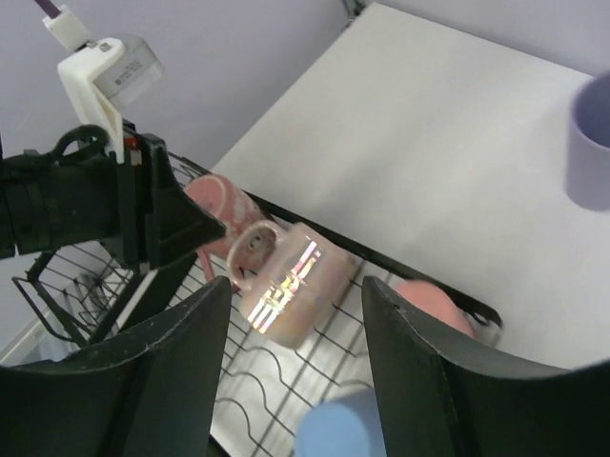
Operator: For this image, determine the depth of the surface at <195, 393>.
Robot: About 99 millimetres from the camera.
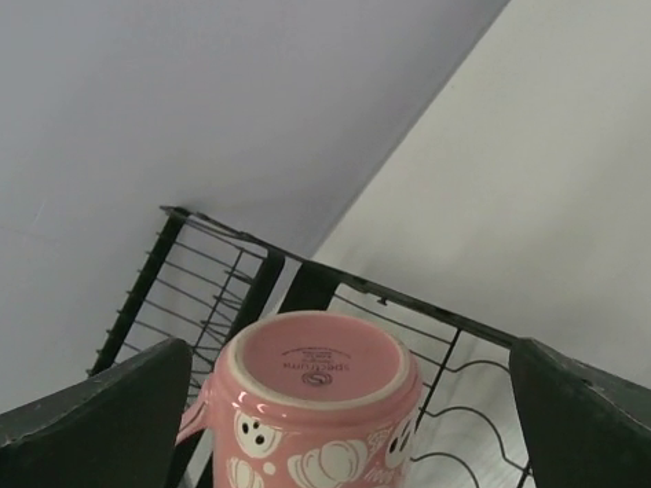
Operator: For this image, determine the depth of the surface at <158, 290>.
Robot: About 583 millimetres from the camera.
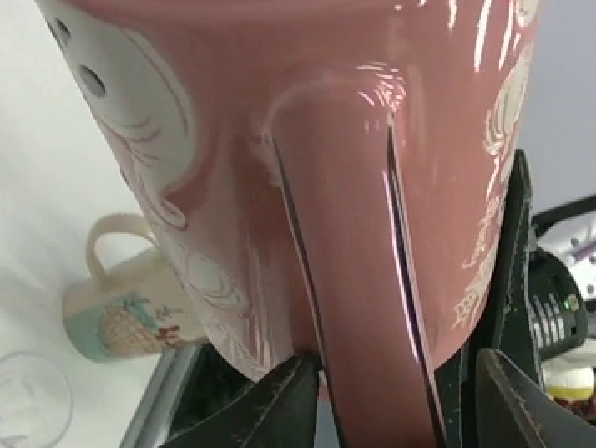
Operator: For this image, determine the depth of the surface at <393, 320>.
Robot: About 112 millimetres from the camera.
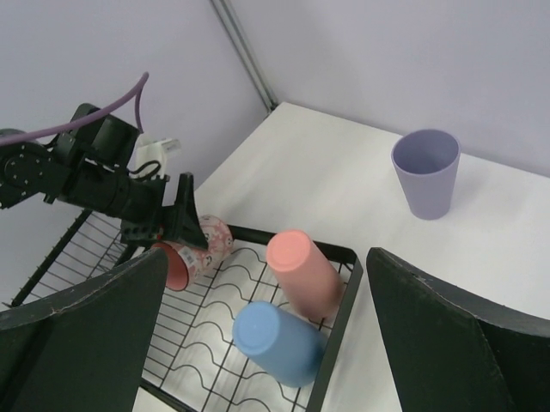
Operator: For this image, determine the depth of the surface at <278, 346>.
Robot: About 361 millimetres from the camera.
